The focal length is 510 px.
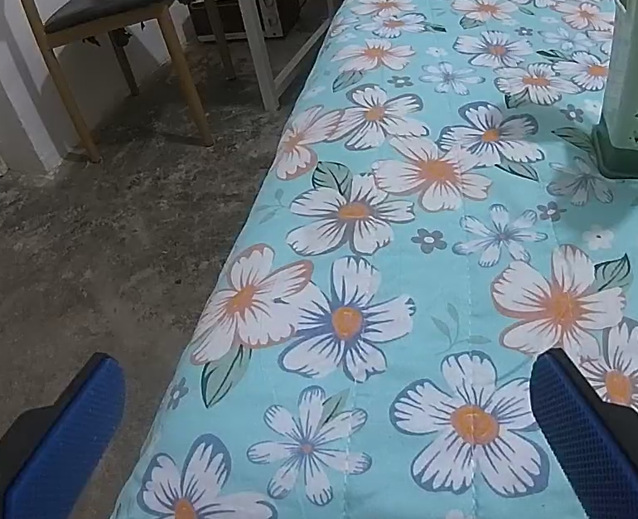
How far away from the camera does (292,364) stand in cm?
23.0

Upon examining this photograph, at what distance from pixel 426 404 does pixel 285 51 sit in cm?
150.4

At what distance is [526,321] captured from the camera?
0.744 feet

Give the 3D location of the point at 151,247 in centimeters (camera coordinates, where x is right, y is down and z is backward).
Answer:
(-35.1, -2.2, -102.8)

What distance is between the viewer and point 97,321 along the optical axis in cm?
91.8

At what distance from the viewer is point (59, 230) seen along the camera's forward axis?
3.657ft

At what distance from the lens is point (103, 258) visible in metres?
1.028

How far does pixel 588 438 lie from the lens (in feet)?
0.258

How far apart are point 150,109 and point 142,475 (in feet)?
4.508

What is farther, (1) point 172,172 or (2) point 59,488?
(1) point 172,172

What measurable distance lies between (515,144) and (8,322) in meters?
1.040

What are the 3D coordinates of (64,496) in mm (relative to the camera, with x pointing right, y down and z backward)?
(-47, 45, -80)

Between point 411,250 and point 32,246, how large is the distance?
43.61 inches

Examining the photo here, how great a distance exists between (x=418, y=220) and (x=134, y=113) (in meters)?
1.356

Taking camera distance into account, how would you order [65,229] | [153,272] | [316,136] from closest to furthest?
[316,136] → [153,272] → [65,229]

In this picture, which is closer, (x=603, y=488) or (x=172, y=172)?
(x=603, y=488)

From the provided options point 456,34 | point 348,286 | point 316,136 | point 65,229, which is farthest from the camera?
point 65,229

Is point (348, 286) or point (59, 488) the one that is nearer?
point (59, 488)

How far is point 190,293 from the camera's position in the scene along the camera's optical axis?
93.1cm

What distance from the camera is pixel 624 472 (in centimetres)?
6.5

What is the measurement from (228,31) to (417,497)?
1.747m

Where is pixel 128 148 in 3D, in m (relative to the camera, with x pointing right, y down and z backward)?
(-0.516, -0.292, -1.289)

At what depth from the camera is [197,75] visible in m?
1.508
